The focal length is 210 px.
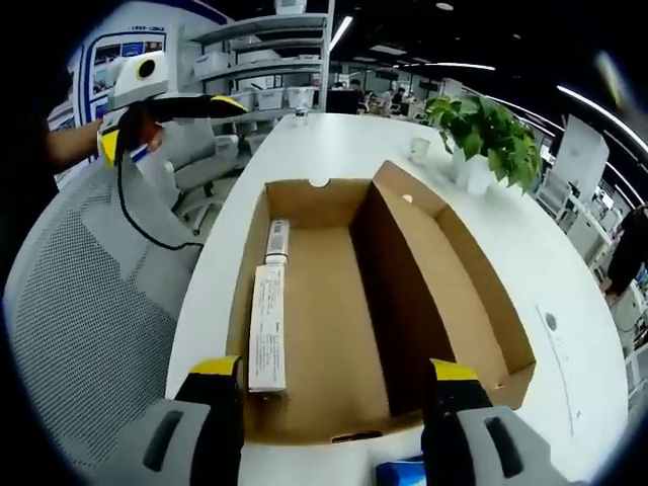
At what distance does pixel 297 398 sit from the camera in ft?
0.562

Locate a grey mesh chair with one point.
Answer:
[90,305]

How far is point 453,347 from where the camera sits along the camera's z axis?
12.8 centimetres

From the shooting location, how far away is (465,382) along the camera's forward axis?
74mm

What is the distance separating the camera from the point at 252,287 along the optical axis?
0.193 meters

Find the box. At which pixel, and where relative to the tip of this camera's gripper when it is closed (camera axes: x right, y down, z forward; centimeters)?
(324, 305), offset (-2.2, -0.3, 11.9)

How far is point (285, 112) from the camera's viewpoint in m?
1.746

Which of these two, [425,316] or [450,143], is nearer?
[425,316]

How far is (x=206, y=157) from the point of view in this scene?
143.1 cm

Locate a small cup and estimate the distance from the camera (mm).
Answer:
(419, 150), 598 mm

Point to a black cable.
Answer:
(139, 225)

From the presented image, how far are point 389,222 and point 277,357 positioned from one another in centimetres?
18.2

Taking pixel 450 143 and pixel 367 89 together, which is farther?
pixel 367 89

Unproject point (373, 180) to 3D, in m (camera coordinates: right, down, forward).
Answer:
(0.057, -0.115, 0.287)

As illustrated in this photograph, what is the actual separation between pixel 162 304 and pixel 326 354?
23.0 centimetres

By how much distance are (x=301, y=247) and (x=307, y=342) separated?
0.144 metres

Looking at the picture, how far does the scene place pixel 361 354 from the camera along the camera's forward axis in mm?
207

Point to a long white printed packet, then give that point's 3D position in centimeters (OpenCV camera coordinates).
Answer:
(268, 325), at (-5.1, 5.1, 16.0)

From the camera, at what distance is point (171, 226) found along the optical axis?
25.1 centimetres

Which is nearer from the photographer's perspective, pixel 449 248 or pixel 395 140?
pixel 449 248

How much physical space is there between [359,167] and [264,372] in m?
0.540

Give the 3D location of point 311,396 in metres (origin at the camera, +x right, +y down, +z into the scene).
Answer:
(-0.021, 0.129, 0.174)
